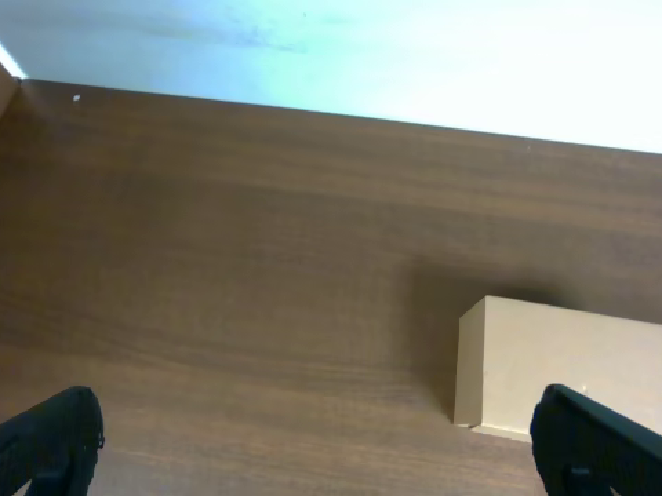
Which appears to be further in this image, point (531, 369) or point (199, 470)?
point (199, 470)

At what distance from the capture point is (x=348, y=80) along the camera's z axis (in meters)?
0.65

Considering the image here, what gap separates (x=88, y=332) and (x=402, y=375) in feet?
1.30

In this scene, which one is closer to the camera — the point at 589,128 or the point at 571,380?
the point at 571,380

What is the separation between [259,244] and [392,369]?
242 mm

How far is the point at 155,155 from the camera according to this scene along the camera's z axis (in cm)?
67.9

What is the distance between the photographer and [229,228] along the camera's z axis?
630 mm

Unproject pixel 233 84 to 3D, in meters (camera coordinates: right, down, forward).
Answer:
(-0.151, -0.253, 0.691)

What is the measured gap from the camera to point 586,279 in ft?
2.00

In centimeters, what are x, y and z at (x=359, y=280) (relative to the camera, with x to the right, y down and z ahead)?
(3.8, 4.4, 60.1)

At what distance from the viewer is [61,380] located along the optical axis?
1.757ft

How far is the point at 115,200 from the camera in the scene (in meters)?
0.64

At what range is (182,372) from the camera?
21.40 inches

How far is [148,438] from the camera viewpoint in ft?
1.68

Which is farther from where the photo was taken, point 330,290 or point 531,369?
point 330,290

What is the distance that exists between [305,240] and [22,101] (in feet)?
1.73

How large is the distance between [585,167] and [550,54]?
20.4 cm

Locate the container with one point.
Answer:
(568,379)
